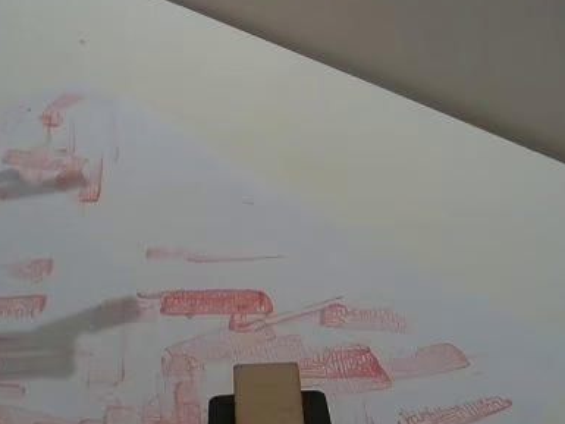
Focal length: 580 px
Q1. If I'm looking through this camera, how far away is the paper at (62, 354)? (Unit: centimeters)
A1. 19.5 centimeters

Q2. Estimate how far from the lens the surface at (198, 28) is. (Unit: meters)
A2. 0.398 meters

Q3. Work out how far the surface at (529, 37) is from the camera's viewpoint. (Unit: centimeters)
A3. 30.0 centimeters

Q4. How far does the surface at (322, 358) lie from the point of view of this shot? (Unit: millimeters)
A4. 207 millimeters

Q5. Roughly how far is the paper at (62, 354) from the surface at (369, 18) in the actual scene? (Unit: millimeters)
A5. 257 millimeters

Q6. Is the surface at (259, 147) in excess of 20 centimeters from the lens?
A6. Yes

